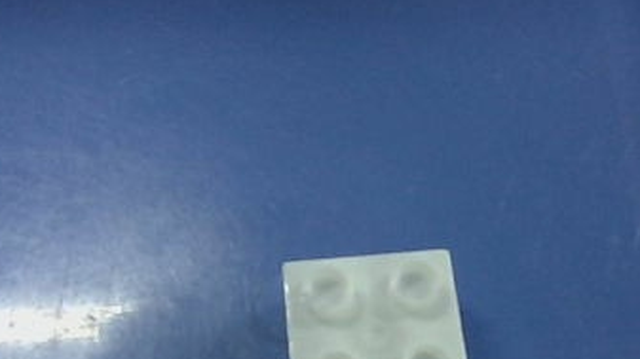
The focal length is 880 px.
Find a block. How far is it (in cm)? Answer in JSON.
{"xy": [373, 320], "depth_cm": 16.2}
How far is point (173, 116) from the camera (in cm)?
20.1
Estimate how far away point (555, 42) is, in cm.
21.3
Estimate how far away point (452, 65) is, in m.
0.209
